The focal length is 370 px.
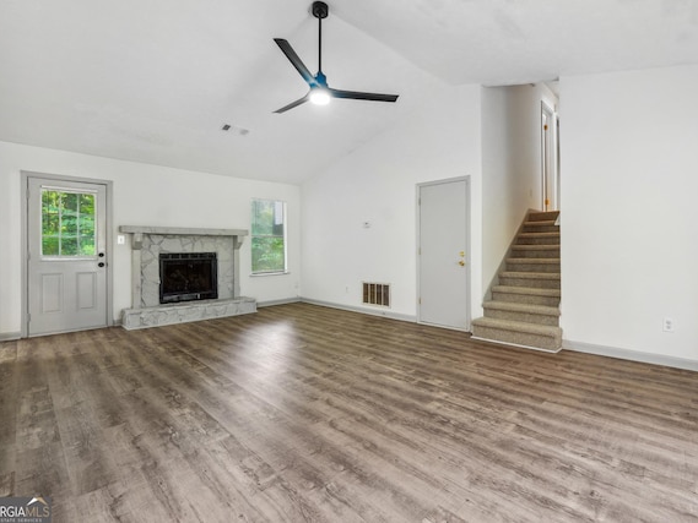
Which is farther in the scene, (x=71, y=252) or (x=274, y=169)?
(x=274, y=169)

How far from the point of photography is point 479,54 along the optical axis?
13.0 ft

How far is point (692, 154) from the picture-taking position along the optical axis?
10.9 ft

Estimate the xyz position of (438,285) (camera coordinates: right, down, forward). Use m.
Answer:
(1.34, 0.36, 5.39)

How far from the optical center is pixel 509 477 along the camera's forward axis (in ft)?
6.10

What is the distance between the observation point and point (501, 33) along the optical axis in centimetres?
346

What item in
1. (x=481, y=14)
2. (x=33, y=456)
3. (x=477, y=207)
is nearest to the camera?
(x=33, y=456)

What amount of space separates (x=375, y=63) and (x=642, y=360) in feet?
14.4

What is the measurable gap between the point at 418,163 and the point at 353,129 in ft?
3.99

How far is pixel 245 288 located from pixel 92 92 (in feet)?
12.9

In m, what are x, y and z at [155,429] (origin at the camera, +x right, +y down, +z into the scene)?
(-1.27, 1.11, 2.47)

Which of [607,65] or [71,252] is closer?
[607,65]

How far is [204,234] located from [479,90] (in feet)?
16.0

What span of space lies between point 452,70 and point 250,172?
3.98 m

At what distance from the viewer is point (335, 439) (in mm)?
2286

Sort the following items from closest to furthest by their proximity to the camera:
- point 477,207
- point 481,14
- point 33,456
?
1. point 33,456
2. point 481,14
3. point 477,207

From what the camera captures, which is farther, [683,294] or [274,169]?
[274,169]

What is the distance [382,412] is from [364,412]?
0.41 feet

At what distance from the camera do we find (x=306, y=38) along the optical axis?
3.91 meters

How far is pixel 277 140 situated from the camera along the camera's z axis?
19.3 feet

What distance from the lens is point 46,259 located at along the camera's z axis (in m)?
5.23

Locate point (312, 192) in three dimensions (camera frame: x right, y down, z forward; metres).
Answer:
(-0.75, -1.43, 7.67)

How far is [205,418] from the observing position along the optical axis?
2.62 meters
